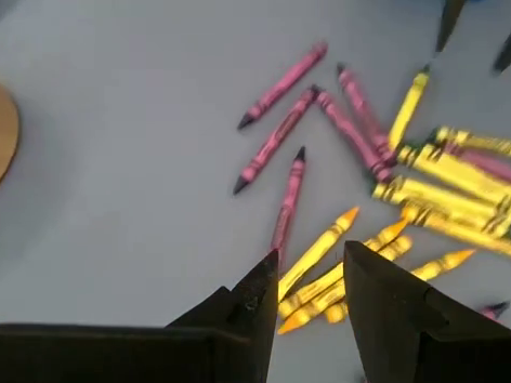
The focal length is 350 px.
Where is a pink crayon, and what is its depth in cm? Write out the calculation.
Position in the image: (265, 102)
Endpoints: (238, 128), (326, 44)
Size in the image = √((326 − 238)² + (128 − 44)²) = 122 px
True size ≈ 9.1 cm
Distance from the camera = focal length × true size / size in the image = 350 × 9.1 / 122 = 26.1 cm
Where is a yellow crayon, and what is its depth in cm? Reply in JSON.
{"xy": [413, 97], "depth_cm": 23.5}
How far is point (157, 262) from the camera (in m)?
0.217
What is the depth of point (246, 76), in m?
0.259
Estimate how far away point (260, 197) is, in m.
0.226
